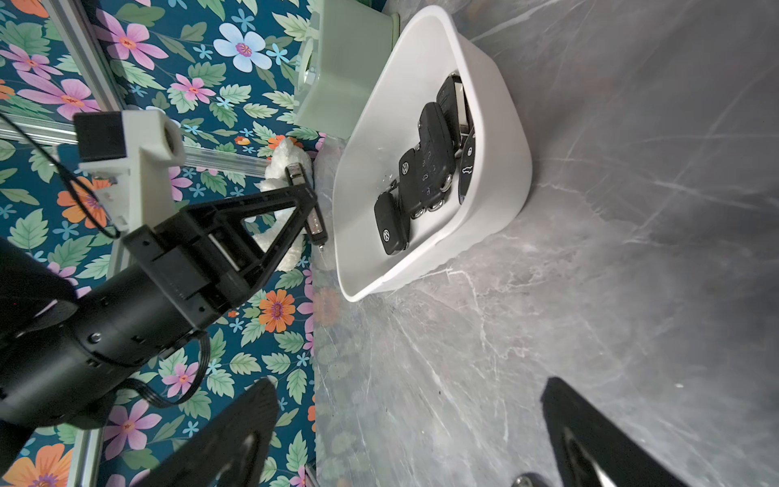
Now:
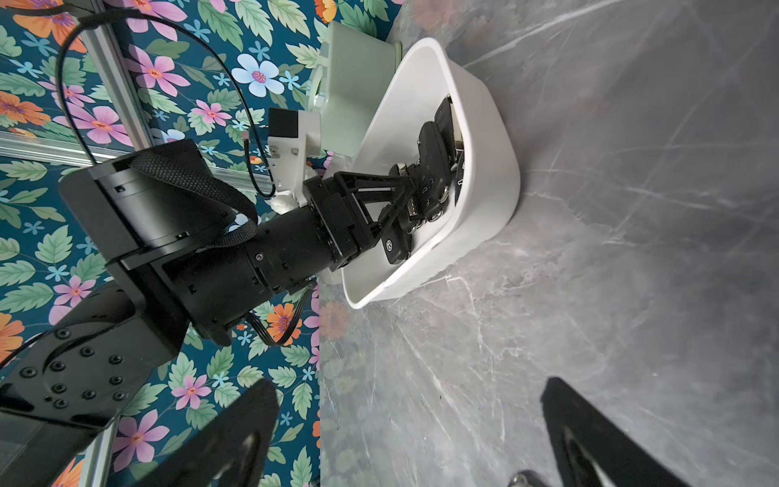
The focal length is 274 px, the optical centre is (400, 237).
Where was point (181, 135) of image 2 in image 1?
[161, 113]
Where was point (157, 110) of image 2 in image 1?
[133, 85]
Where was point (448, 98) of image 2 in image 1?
[453, 76]
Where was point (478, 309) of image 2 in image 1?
[481, 305]
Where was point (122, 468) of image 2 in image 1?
[114, 456]
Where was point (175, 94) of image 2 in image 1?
[152, 67]
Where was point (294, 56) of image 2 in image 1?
[282, 27]
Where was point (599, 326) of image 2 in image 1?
[616, 331]
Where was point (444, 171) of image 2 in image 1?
[447, 157]
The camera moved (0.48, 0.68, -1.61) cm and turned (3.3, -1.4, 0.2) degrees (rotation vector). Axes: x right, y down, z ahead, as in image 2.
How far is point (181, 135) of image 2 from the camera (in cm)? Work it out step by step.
Match in image 1: (161, 113)
Lens distortion: small, but non-square pixels can throw off triangulation
Estimated depth ≈ 64.1 cm
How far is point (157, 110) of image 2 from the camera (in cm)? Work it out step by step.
Match in image 1: (133, 85)
Lens distortion: small, but non-square pixels can throw off triangulation
Estimated depth ≈ 57.1 cm
